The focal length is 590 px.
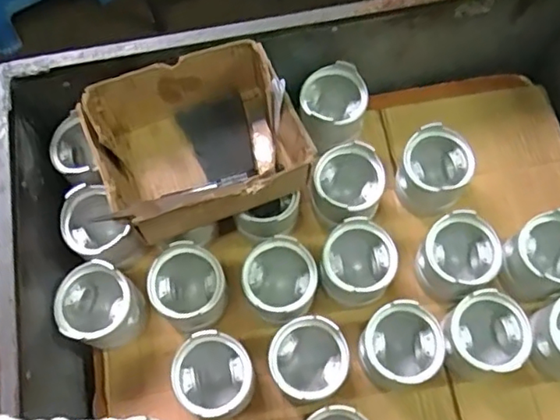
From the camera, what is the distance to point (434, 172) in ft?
2.448

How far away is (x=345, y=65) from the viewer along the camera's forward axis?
0.746 m

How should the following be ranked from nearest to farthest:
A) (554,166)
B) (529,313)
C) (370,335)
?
(370,335) → (529,313) → (554,166)

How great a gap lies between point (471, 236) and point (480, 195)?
0.089 metres

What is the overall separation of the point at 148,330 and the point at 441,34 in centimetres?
52.0

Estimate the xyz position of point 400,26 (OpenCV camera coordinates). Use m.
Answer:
(0.148, -0.225, 0.720)

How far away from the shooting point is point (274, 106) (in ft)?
2.136

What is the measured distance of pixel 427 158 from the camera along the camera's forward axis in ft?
2.430

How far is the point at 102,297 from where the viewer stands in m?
0.702

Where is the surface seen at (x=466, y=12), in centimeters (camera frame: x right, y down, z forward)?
(22.8, -24.1, 71.7)

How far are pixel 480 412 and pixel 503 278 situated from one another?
0.156 meters

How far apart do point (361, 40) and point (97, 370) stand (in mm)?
512

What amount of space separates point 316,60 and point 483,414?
1.537ft

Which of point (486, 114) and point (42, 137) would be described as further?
point (486, 114)

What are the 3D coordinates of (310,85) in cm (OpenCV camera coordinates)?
(3.9, -16.0, 75.3)

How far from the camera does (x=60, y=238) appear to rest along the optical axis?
2.232ft

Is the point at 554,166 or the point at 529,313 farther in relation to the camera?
the point at 554,166

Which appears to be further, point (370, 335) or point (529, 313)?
point (529, 313)

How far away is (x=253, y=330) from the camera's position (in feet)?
2.304

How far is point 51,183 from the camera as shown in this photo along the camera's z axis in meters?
0.710

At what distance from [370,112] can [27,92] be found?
43.7cm

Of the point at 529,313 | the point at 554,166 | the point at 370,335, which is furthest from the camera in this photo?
the point at 554,166

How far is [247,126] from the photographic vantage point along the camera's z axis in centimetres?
68.5
